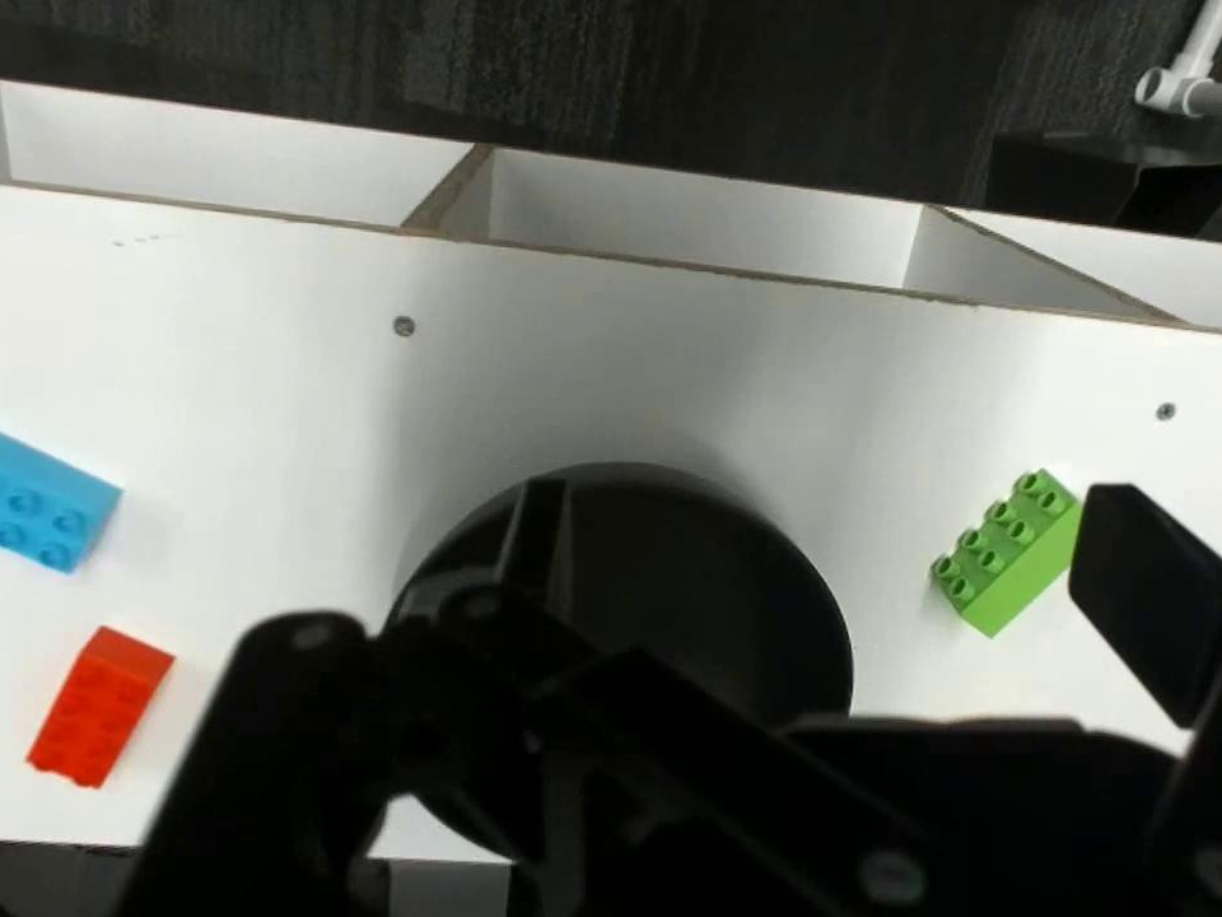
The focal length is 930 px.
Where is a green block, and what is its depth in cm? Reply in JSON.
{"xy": [1007, 549], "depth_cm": 42.0}
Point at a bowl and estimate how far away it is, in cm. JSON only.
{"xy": [721, 575], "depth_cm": 35.1}
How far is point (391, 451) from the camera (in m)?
0.359
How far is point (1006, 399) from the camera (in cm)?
40.1
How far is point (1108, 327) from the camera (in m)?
0.392
